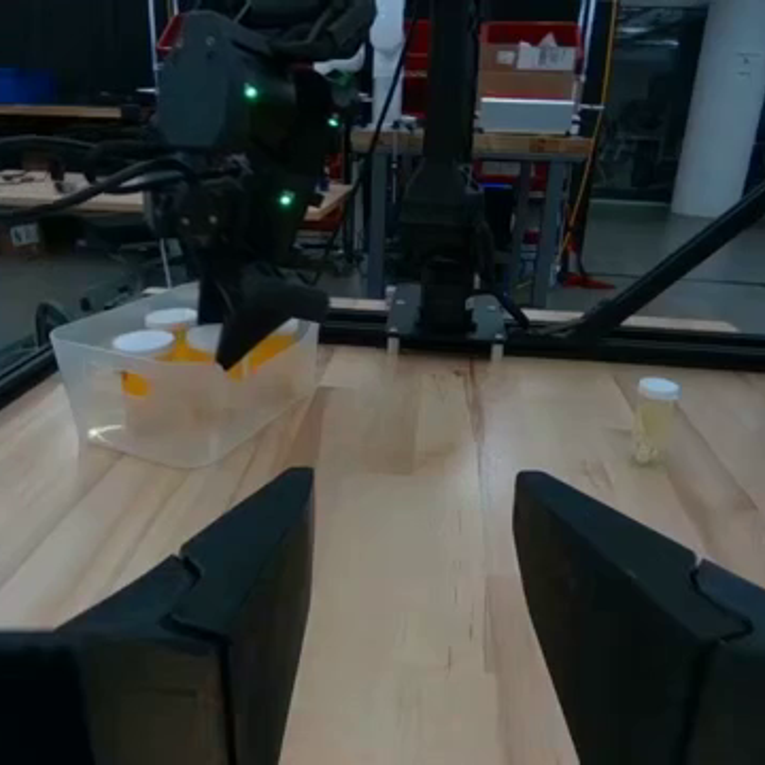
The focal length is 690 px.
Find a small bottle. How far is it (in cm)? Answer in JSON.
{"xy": [659, 392], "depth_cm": 48.8}
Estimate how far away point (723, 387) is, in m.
0.658
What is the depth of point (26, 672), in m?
0.035
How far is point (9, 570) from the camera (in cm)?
37.0
